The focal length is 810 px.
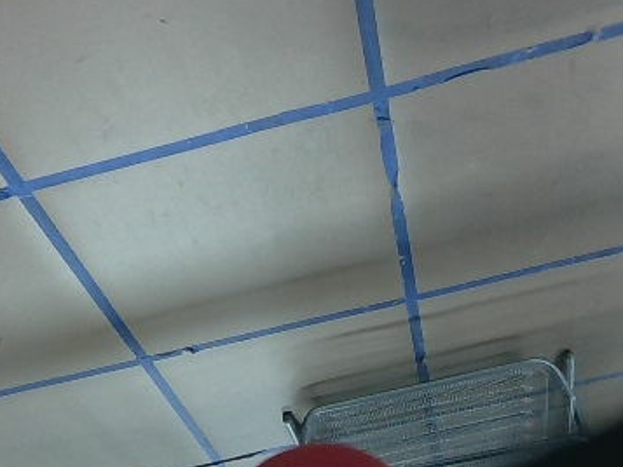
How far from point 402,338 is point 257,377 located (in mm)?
140

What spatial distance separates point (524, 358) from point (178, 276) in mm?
375

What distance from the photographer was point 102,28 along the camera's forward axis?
17.17 inches

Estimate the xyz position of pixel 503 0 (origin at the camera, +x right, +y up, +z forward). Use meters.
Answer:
(0.108, 0.132, 0.469)

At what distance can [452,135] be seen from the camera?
547 millimetres

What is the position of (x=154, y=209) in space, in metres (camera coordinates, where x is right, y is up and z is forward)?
(-0.109, 0.016, 0.554)

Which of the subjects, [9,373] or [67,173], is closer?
[67,173]

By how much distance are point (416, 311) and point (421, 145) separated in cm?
20.5

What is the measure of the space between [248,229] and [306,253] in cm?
5.7

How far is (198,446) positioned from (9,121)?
486 millimetres

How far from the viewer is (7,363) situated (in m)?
0.67

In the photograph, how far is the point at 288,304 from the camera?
67.1 centimetres

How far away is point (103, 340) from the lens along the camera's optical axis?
0.67m

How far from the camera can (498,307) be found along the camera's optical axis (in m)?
0.72

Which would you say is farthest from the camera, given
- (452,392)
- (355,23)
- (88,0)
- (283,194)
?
(452,392)

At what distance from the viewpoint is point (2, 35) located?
428 millimetres

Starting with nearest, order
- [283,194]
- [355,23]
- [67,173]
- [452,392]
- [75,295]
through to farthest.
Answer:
[355,23], [67,173], [283,194], [75,295], [452,392]

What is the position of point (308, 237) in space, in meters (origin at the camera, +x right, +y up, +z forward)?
(-0.003, -0.003, 0.606)

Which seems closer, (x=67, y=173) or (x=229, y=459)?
(x=67, y=173)

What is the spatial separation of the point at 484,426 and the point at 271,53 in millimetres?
548

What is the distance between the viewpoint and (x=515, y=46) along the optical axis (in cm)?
49.6

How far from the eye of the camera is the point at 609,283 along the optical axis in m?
0.72

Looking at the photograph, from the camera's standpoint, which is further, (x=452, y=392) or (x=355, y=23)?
(x=452, y=392)
